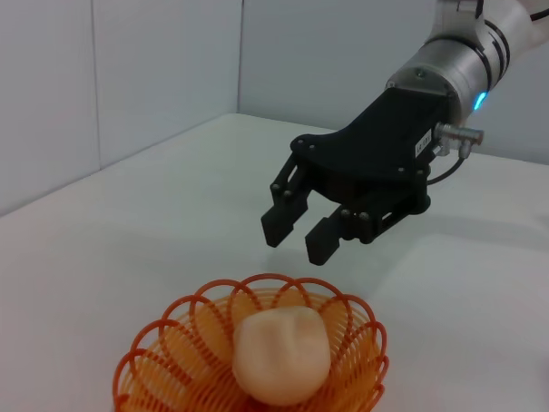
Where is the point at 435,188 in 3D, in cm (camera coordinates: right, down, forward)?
(20.6, -2.3, 71.1)

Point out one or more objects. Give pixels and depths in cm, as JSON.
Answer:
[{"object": "pastry", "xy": [280, 354], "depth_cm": 30.9}, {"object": "basket", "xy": [251, 364], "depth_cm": 30.8}]

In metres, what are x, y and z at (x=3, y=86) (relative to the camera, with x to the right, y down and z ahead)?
(-0.242, -0.107, 0.499)

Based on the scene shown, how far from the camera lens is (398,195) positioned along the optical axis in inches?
12.92

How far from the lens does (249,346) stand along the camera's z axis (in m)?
0.31

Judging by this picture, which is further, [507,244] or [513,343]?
[507,244]

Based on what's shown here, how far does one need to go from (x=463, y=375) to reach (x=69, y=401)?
0.833 feet

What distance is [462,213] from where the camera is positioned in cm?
64.2

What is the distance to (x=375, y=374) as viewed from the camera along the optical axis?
1.046 feet

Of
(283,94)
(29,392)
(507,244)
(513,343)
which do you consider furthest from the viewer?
(283,94)

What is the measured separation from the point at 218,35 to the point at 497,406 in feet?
2.17

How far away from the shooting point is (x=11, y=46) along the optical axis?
497mm

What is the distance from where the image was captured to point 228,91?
0.91 m

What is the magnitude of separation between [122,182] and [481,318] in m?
0.41

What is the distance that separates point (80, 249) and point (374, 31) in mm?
568

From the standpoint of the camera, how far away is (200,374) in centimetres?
32.5

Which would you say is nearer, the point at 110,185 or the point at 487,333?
the point at 487,333

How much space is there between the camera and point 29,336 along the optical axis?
0.38 meters
